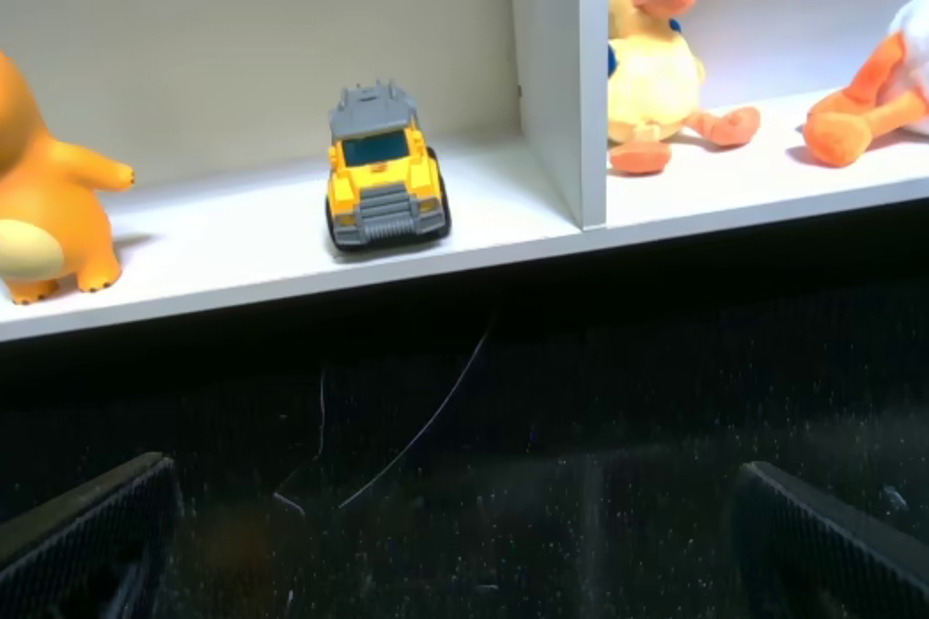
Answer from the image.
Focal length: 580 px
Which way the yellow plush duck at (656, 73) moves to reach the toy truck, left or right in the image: left.
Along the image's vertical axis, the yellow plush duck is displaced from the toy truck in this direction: up.
